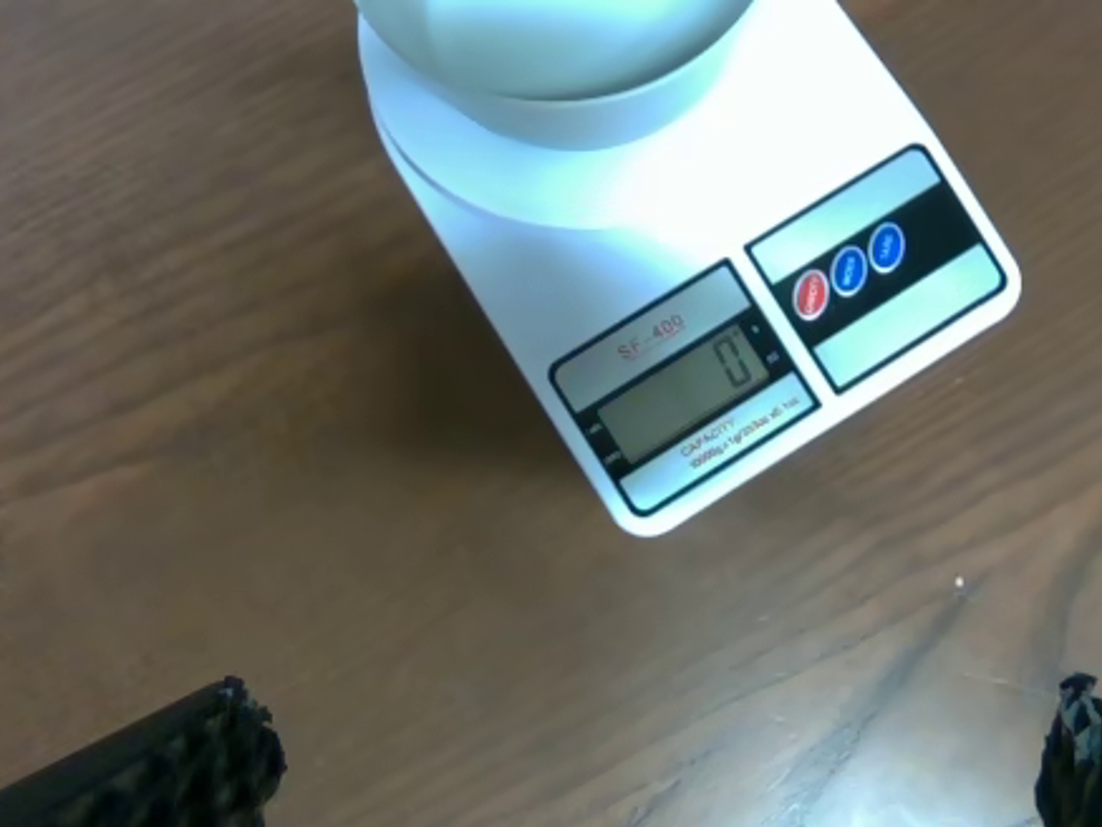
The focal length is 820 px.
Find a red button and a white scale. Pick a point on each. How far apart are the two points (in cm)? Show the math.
Red button: pixel (813, 291), depth ≈ 25.8 cm
White scale: pixel (727, 268), depth ≈ 25.7 cm
Gap across the image ≈ 2.8 cm
Depth gap = 25.8 − 25.7 = 0.1 cm
Total distance = √(gap across the image² + depth gap²) = √(2.8² + 0.1²) = 2.8 cm
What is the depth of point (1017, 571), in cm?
26.2
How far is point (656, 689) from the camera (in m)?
0.259
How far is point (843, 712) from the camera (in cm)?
25.7
